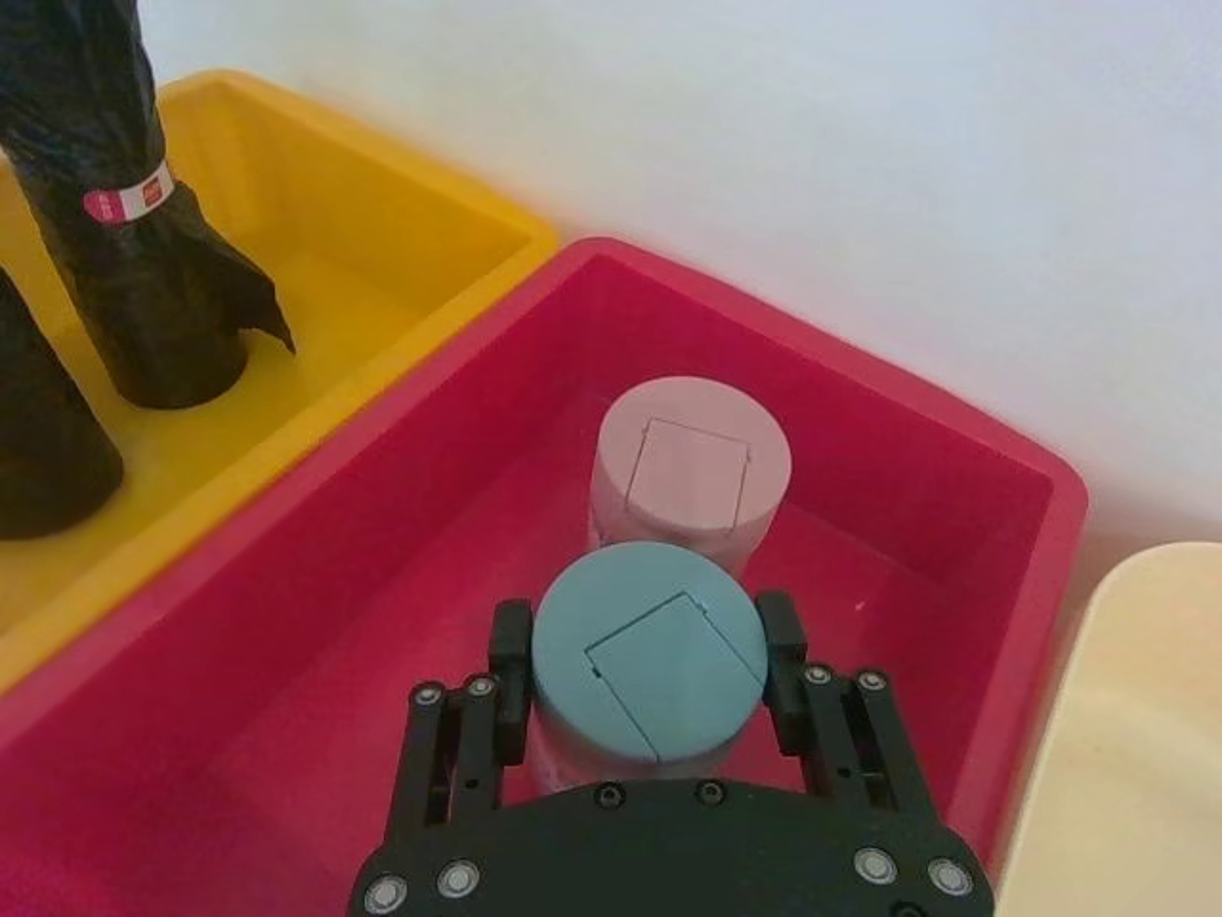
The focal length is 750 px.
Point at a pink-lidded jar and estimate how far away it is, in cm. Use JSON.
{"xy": [688, 470], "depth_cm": 18.5}
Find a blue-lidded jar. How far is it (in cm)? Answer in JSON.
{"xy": [652, 640], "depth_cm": 16.3}
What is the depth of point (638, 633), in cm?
16.4
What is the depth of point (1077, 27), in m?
0.16
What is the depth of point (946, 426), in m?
0.22
